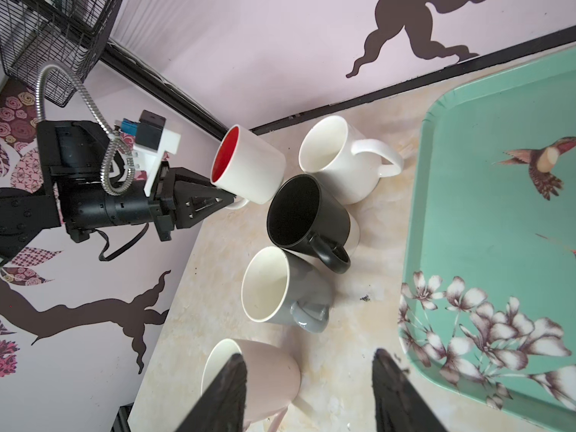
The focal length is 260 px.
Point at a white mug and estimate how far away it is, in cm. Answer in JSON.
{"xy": [341, 156], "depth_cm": 30.7}
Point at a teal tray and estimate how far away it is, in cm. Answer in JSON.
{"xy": [545, 327], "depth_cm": 20.2}
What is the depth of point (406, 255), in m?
0.281
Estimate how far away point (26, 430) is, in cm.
54.1
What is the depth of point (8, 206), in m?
0.279
